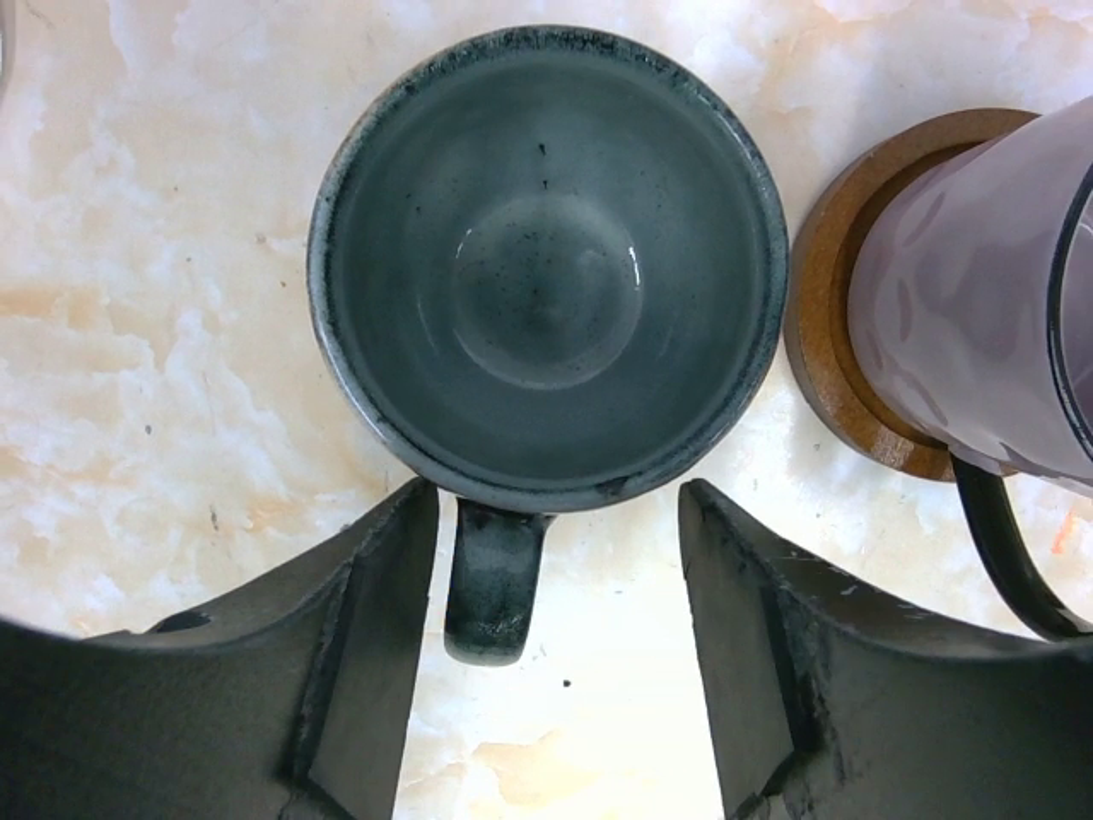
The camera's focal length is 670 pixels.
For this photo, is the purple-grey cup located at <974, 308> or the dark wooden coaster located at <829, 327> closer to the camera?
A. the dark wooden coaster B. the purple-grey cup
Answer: B
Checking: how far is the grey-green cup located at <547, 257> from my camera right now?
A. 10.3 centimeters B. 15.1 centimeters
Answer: B
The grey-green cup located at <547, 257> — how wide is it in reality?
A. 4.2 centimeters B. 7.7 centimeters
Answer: B
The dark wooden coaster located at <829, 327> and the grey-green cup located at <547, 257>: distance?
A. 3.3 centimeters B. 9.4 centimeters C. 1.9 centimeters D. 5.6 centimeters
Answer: B
